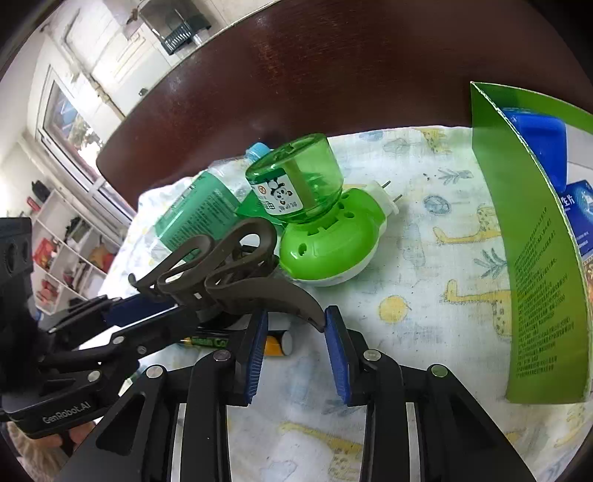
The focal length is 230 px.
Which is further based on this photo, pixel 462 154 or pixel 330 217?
pixel 462 154

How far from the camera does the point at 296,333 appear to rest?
0.438ft

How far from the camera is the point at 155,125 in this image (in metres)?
0.225

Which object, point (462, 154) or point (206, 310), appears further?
point (462, 154)

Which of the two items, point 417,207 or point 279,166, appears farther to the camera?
point 417,207

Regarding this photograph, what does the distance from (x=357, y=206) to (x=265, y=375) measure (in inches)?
4.43

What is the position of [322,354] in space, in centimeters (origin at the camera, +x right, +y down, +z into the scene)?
(1.6, 5.7, 12.0)

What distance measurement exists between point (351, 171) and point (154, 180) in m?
0.320

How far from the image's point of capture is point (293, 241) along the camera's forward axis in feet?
0.392

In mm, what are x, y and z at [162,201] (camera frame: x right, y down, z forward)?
(-227, -89, 339)

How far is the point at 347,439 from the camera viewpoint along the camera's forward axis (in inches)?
3.37

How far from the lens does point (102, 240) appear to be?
1.649 metres

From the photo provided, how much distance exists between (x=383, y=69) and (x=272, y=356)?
0.227m

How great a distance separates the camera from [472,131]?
0.133m

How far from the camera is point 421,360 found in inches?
3.72

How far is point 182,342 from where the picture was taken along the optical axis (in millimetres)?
152

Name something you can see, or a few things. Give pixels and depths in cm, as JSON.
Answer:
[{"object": "clip", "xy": [222, 267], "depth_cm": 11.7}]

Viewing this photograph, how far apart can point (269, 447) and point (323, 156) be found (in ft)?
0.514
